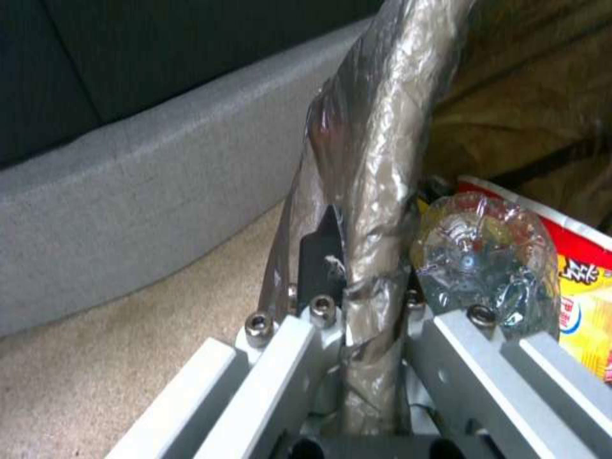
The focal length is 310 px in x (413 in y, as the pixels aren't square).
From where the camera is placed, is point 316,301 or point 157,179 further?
point 157,179

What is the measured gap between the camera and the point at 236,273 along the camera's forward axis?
18.77 inches

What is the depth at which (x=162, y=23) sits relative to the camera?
0.987ft

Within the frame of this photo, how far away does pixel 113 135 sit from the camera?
325mm

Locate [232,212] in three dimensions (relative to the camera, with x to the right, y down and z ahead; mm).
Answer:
(-113, -24, 473)

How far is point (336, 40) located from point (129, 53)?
270mm

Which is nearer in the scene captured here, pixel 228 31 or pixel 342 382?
pixel 342 382

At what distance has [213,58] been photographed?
0.35 meters

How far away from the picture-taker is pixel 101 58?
287 mm

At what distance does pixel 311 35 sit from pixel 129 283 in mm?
363

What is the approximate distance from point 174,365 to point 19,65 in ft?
0.95

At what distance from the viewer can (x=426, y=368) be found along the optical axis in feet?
0.32

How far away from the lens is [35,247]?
1.070 feet

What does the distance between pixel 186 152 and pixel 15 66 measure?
0.506 feet

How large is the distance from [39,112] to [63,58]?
4.7 centimetres

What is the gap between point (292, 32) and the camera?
39.7 cm

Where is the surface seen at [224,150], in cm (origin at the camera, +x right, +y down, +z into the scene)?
(-10.6, -8.1, 39.8)

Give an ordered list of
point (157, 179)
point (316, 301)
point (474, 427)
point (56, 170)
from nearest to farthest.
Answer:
point (474, 427), point (316, 301), point (56, 170), point (157, 179)

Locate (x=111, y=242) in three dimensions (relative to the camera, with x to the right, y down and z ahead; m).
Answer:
(-0.239, 0.008, 0.372)

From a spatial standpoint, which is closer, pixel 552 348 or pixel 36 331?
pixel 552 348

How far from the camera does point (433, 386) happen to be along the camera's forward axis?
9.3 cm

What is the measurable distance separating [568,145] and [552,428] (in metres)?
0.26

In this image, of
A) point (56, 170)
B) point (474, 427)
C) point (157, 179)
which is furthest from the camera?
point (157, 179)
